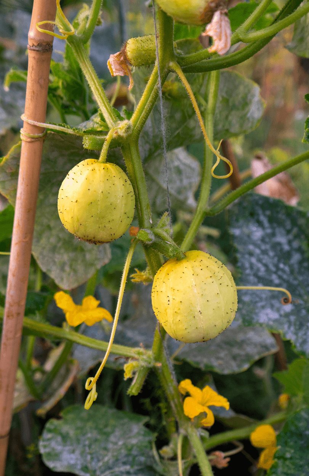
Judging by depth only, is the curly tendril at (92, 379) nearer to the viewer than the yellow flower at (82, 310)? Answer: yes
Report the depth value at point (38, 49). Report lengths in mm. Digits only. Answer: 412
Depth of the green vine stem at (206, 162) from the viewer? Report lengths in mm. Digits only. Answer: 468
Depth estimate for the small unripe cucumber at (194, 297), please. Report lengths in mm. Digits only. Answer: 354
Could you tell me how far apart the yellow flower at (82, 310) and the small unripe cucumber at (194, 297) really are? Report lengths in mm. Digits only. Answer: 163
